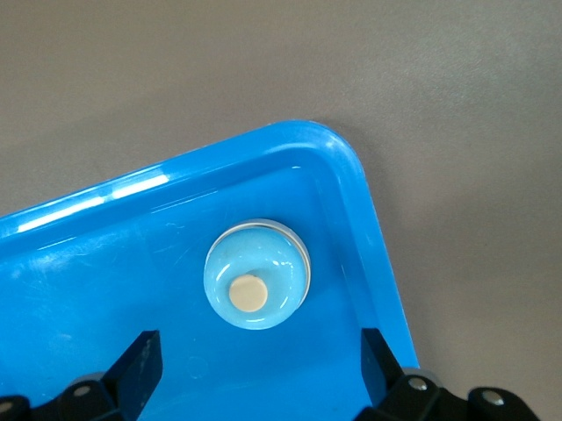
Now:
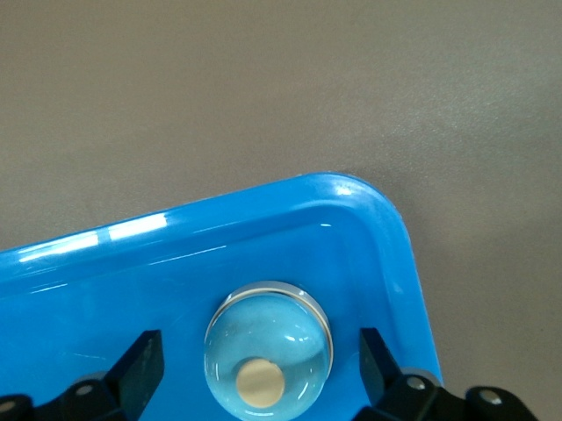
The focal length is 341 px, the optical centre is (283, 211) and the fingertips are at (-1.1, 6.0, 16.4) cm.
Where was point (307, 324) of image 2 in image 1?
[288, 251]
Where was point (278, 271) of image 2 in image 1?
[262, 210]
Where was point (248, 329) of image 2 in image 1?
[237, 254]
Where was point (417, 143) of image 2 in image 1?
[374, 90]
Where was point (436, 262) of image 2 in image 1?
[395, 193]
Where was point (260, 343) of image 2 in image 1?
[248, 264]
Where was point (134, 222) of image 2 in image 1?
[135, 175]
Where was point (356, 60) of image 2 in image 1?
[316, 19]
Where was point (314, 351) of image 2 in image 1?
[294, 272]
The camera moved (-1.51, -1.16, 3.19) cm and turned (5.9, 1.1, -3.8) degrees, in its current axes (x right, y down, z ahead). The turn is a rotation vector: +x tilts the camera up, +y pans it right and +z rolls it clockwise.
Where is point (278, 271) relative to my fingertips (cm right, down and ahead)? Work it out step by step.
Same point in image 1: (262, 210)
Lens distortion: small
Without the rotation = (262, 210) rotated by (-5.9, -1.1, 3.8) degrees = (254, 244)
Parallax in y = 244 - 271 = -27 px
Pixels from centre = 244 - 211 = 33 px
Depth = (focal length × move down - pixels from centre × move ahead) / parallax = (341 × (-1.16) - 33 × 3.19) / (-27) = (-395.56 - 105.27) / (-27) = -500.83 / (-27) = 18.5 cm
Right of the camera = (x - centre x) × depth / focal length = (278 - 283) × 18.5 / 341 = -0.3 cm
Down from the camera = (y - centre y) × depth / focal length = (271 - 211) × 18.5 / 341 = 3.3 cm
From the fingertips = (right, down, depth) - fingertips = (-0.3, 3.3, 18.5) - (-1.1, 6.0, 16.4) = (0.8, -2.7, 2.1) cm
Is that point where the fingertips would close? no
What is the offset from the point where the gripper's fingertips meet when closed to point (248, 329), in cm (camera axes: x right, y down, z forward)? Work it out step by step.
Same point in image 1: (237, 254)
Lens distortion: small
Without the rotation = (237, 254) rotated by (-5.9, -1.1, 3.8) degrees = (225, 287)
Parallax in y = 287 - 329 = -42 px
Pixels from centre = 287 - 211 = 76 px
Depth = (focal length × move down - pixels from centre × move ahead) / parallax = (341 × (-1.16) - 76 × 3.19) / (-42) = (-395.56 - 242.44) / (-42) = -638 / (-42) = 15.2 cm
Right of the camera = (x - centre x) × depth / focal length = (248 - 283) × 15.2 / 341 = -1.6 cm
Down from the camera = (y - centre y) × depth / focal length = (329 - 211) × 15.2 / 341 = 5.3 cm
From the fingertips = (right, down, depth) - fingertips = (-1.6, 5.3, 15.2) - (-1.1, 6.0, 16.4) = (-0.5, -0.7, -1.2) cm
Is that point where the fingertips would close? yes
